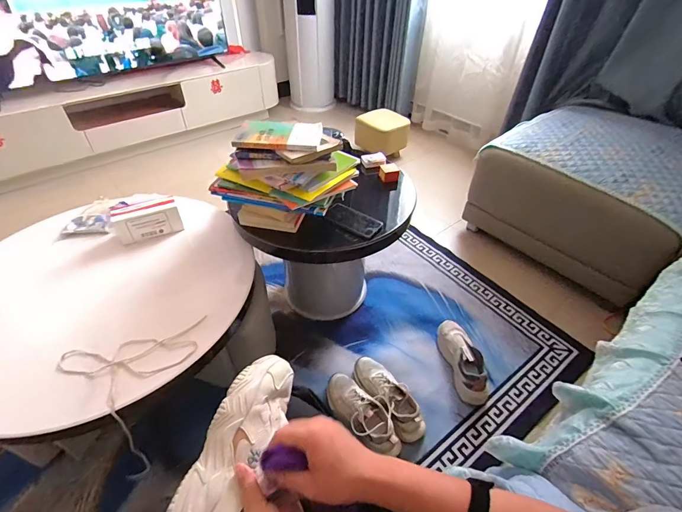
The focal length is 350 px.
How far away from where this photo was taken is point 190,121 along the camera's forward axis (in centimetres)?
236.1

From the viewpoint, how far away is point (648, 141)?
1231mm

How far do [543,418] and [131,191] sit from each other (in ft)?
8.115

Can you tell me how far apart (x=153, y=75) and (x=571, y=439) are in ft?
8.777

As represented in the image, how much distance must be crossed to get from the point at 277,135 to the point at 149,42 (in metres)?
1.851

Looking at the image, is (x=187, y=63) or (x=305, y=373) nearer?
(x=305, y=373)

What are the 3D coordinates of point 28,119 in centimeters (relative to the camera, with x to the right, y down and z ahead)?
(-162.7, -71.1, 184.5)

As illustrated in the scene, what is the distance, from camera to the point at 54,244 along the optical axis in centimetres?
103.8

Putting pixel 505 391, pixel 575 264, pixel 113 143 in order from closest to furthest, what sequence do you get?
pixel 505 391, pixel 575 264, pixel 113 143

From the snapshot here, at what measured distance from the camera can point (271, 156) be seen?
86.9 centimetres

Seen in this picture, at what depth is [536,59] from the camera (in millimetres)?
1617

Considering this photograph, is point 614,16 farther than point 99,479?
Yes

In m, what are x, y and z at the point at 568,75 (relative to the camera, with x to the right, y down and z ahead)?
(0.988, -0.783, 1.538)

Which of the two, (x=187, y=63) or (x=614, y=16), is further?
(x=187, y=63)

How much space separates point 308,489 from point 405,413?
28.07 inches

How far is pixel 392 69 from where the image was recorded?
2.434 meters

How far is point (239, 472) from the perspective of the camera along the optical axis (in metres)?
0.432

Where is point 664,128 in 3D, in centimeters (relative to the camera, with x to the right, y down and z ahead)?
(115.8, -45.7, 126.8)

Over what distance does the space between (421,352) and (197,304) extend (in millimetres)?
777

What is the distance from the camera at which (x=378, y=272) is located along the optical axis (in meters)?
1.524

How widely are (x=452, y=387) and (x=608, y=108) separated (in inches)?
52.47

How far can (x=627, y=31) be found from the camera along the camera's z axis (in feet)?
3.908

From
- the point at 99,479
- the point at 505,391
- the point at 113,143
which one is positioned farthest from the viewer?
the point at 113,143
